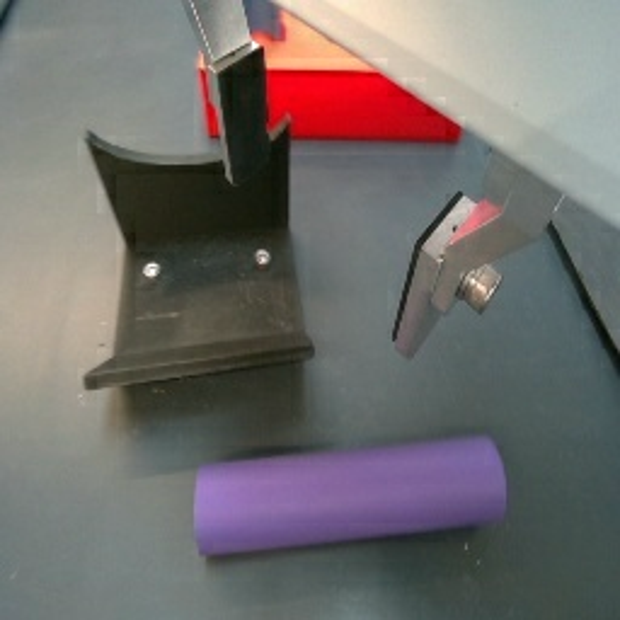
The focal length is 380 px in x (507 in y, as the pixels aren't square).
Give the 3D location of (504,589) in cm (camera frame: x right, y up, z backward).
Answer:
(10.3, -10.7, -19.0)

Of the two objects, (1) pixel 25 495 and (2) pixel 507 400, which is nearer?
(1) pixel 25 495

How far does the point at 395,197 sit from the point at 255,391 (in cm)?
17.0

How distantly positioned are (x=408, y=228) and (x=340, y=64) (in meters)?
0.11

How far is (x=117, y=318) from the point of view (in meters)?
0.24

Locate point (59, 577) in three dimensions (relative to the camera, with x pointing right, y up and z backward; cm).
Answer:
(-12.1, -10.0, -18.6)

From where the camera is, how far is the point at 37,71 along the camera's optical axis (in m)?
0.37

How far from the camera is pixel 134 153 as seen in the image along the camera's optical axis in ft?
0.76

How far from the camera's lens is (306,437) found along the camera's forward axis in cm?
22.2

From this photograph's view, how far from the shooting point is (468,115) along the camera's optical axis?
0.226ft

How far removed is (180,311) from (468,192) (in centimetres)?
24.2

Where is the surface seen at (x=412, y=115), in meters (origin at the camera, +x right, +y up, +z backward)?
(0.095, 0.127, -0.326)

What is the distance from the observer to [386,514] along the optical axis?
179 mm

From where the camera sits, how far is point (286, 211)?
27.5cm

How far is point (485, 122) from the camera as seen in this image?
67 millimetres

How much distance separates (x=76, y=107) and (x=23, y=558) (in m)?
0.29

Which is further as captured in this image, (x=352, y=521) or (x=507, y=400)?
(x=507, y=400)

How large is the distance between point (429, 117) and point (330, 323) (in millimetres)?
177

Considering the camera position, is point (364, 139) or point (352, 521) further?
point (364, 139)

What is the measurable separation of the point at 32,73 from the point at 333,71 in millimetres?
301

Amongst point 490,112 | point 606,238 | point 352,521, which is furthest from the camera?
point 606,238

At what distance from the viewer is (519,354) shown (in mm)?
250

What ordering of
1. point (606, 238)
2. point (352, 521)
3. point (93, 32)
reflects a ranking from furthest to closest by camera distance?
point (93, 32) → point (606, 238) → point (352, 521)
